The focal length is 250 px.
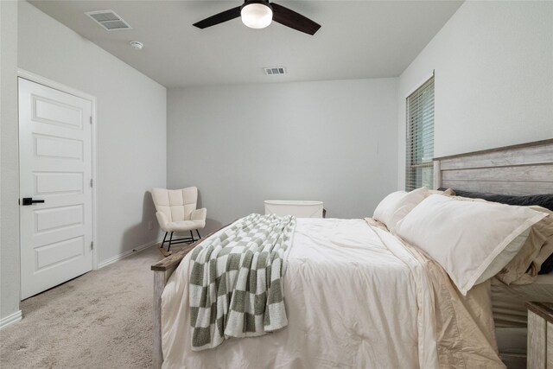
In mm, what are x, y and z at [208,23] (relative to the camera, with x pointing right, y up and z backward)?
(-578, 1370, -2133)

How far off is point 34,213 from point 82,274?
92cm

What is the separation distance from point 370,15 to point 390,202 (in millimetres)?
1786

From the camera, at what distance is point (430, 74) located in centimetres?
281

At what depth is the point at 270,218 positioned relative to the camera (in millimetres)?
2504

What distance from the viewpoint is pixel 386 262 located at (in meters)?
1.33

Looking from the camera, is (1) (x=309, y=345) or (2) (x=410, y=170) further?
(2) (x=410, y=170)

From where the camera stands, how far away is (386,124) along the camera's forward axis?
3.95 meters

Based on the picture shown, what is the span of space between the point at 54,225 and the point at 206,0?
2.61 meters

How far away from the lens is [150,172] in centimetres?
403

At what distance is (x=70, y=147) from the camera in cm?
268

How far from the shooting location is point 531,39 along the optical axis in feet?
5.02

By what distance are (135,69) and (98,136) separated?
1.24 m

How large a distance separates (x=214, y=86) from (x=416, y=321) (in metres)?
4.27

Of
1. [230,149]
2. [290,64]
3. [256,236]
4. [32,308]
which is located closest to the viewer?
[256,236]

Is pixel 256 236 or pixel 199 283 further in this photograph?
pixel 256 236

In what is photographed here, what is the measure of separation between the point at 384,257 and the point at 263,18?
1883mm

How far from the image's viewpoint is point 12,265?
6.24 ft

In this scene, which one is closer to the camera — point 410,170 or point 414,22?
point 414,22

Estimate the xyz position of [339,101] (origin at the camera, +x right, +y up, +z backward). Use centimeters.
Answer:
(101, 134, -404)

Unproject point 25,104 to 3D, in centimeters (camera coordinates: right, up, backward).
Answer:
(-226, 72, -226)

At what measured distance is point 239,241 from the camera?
1.62 m

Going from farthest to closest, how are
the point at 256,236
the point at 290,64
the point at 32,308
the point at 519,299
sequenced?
the point at 290,64 > the point at 32,308 > the point at 256,236 > the point at 519,299
